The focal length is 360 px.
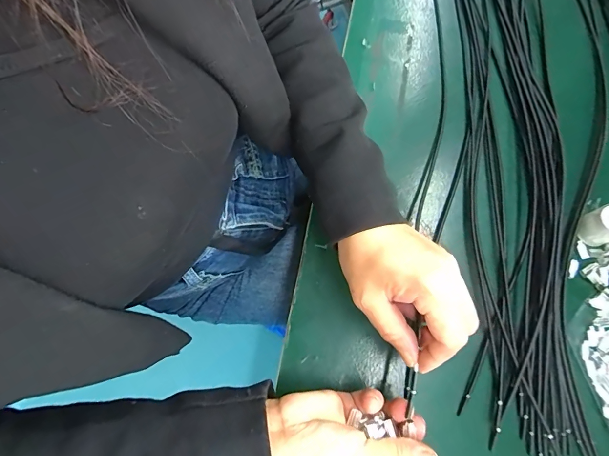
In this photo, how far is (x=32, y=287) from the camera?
166mm

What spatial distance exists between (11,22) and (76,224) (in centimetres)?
8.2

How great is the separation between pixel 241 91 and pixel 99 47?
0.079m

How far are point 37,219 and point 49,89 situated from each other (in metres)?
0.055

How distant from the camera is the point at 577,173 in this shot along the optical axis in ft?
1.162

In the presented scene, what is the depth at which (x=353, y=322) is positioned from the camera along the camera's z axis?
0.334 metres

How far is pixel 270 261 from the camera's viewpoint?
1.525 ft

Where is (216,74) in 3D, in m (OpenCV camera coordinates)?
(-0.049, -0.087, 0.206)

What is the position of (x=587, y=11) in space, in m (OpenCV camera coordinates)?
(0.341, -0.261, 0.410)

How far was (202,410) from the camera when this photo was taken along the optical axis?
0.251 metres

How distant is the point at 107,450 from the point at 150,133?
197mm

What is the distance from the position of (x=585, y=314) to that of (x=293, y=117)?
1.026 feet

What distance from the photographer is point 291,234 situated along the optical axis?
1.574 ft

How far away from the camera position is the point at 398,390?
31.3 cm

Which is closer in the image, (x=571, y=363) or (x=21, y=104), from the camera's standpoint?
(x=21, y=104)

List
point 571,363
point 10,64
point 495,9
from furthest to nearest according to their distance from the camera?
point 495,9 → point 571,363 → point 10,64

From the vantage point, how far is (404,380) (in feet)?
1.028

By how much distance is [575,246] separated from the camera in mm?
332

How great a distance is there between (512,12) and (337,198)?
1.169 ft

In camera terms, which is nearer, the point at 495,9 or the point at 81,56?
the point at 81,56

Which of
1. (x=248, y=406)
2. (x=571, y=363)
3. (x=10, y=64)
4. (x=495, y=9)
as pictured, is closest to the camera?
(x=10, y=64)

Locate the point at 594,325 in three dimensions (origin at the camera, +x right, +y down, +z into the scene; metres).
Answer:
(0.260, 0.087, 0.313)

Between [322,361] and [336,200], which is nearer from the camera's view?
[336,200]
